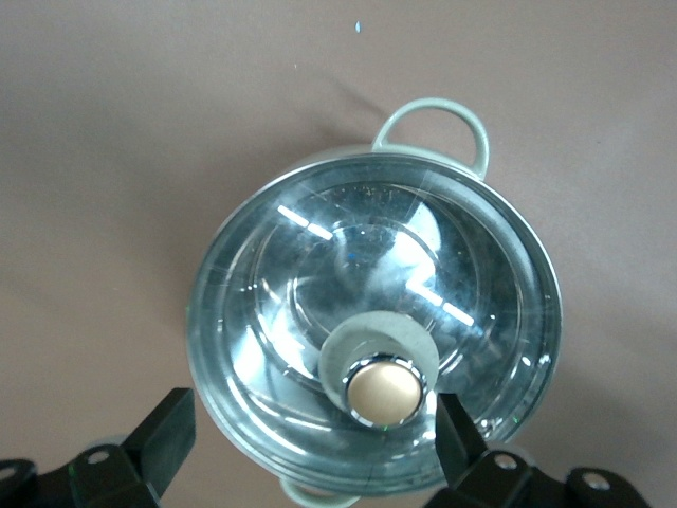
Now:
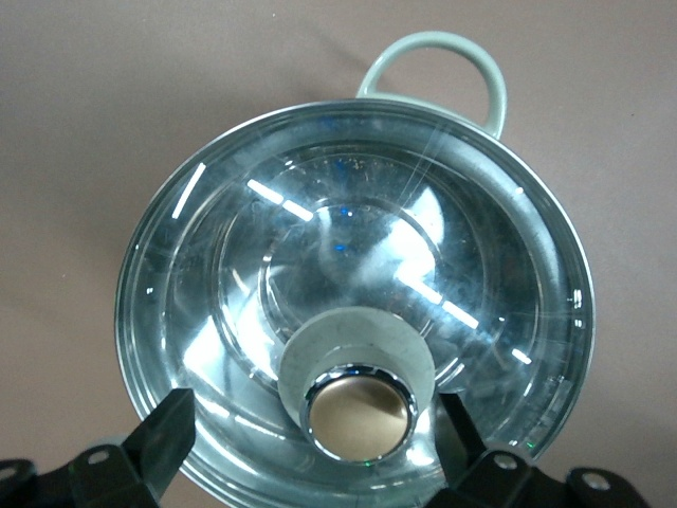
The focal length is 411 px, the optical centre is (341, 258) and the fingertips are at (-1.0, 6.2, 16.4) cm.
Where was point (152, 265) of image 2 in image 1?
[212, 281]
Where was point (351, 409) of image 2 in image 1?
[378, 387]
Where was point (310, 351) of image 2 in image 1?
[344, 345]
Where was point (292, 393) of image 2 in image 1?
[331, 378]
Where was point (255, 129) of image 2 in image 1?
[294, 177]
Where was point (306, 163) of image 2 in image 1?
[327, 192]
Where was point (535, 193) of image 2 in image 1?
[513, 219]
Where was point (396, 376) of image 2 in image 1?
[410, 361]
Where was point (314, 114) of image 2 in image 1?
[341, 164]
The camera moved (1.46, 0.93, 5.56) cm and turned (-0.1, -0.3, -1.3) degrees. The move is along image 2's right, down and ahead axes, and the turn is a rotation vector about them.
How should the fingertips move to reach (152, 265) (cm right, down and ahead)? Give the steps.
Match in image 1: (212, 281)
Lens distortion: small
With the camera's turn undone = (212, 281) rotated by (0.1, 0.3, 1.3) degrees = (214, 277)
Parallax in x = 214 - 152 = 62 px
Pixels from centre = 214 - 341 = -127 px
Depth = (focal length * move right - pixels from centre * move ahead) / parallax = (411 * 1.46 - (-127) * 5.56) / 62 = (600.06 - (-706.12)) / 62 = 1306.18 / 62 = 21.1 cm
Right of the camera = (x - centre x) * depth / focal length = (152 - 341) * 21.1 / 411 = -9.7 cm
Down from the camera = (y - centre y) * depth / focal length = (265 - 258) * 21.1 / 411 = 0.4 cm
From the fingertips = (right, down, depth) - fingertips = (-9.7, 0.4, 21.1) - (-1.0, 6.2, 16.4) = (-8.7, -5.8, 4.7) cm
Between the fingers? no
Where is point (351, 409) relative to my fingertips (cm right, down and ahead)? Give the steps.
Match in image 1: (378, 387)
Lens distortion: small
With the camera's turn undone = (378, 387) rotated by (0.1, 0.3, 1.3) degrees = (377, 387)
Parallax in x = 377 - 351 = 26 px
Pixels from centre = 377 - 341 = 36 px
Depth = (focal length * move right - pixels from centre * move ahead) / parallax = (411 * 1.46 - 36 * 5.56) / 26 = (600.06 - 200.16) / 26 = 399.9 / 26 = 15.4 cm
Right of the camera = (x - centre x) * depth / focal length = (351 - 341) * 15.4 / 411 = 0.4 cm
Down from the camera = (y - centre y) * depth / focal length = (409 - 258) * 15.4 / 411 = 5.7 cm
From the fingertips = (right, down, depth) - fingertips = (0.4, 5.7, 15.4) - (-1.0, 6.2, 16.4) = (1.4, -0.5, -1.0) cm
Between the fingers? yes
